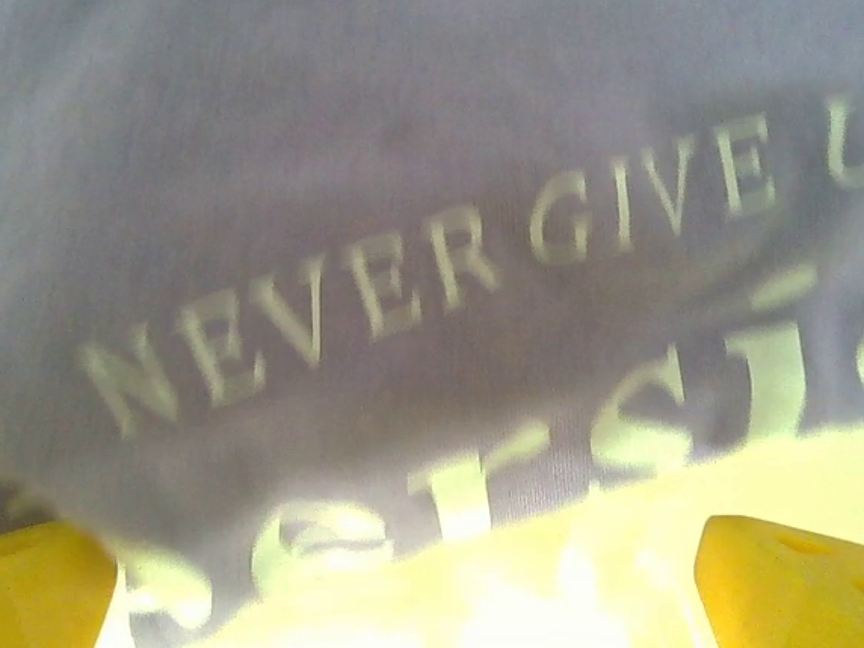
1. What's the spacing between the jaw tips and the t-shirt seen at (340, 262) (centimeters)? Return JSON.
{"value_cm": 4.9}
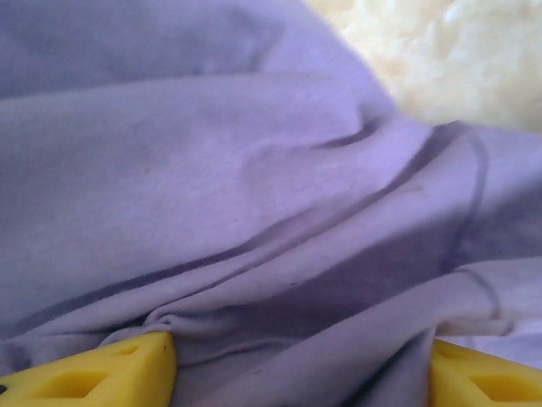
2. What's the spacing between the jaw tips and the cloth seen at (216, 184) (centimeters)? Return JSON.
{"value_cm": 4.9}
